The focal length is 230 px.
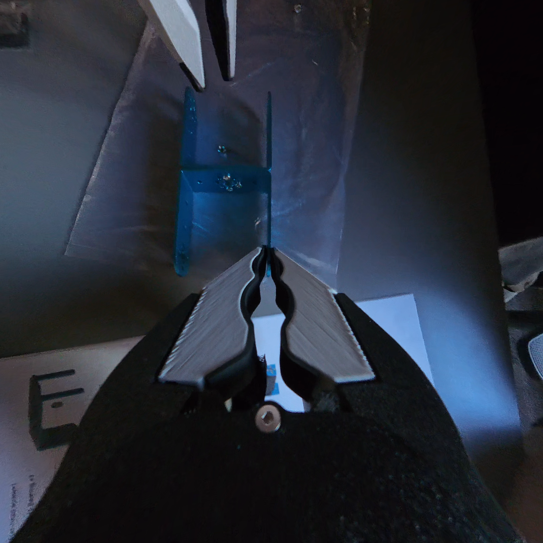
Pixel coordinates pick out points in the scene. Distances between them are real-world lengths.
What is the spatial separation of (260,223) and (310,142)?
0.259ft

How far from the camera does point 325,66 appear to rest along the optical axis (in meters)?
0.192

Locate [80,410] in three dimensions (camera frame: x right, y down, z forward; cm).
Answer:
(-11.1, 8.1, 13.3)

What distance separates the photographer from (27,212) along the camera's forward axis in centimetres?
14.6

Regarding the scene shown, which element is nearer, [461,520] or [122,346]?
[461,520]

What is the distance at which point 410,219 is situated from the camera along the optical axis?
7.13 inches

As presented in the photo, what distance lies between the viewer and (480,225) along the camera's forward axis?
0.188 meters

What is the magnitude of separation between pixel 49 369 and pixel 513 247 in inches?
21.92

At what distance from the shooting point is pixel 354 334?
7.8 centimetres

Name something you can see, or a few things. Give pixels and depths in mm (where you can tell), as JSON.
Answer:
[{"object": "clear plastic bag", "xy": [308, 147]}, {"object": "blue metal H-shaped bracket", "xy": [226, 182], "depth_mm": 151}]

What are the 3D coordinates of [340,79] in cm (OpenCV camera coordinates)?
(5.8, -16.2, 19.2)

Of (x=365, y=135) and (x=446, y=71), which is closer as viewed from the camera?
(x=365, y=135)

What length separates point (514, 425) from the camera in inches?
6.52

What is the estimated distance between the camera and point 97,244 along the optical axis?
14.9cm

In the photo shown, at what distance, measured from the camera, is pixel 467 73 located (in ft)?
0.690

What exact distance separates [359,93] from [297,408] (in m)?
0.250

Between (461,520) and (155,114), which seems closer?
(461,520)

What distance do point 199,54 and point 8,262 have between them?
0.547 ft
